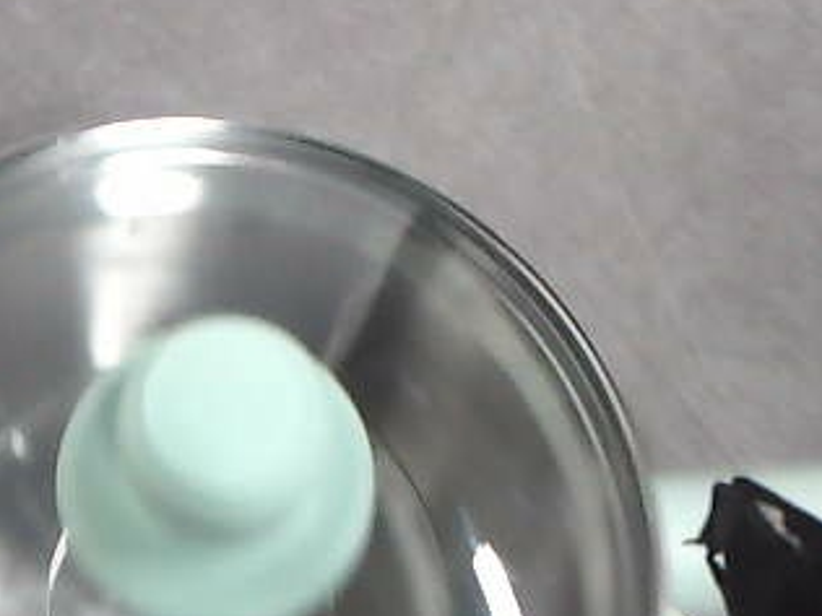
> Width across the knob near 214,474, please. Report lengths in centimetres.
To fit around the knob near 214,474, the fingers should spread 4.7 cm.
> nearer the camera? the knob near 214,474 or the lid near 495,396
Looking at the knob near 214,474 and the lid near 495,396, the camera sits closer to the knob.
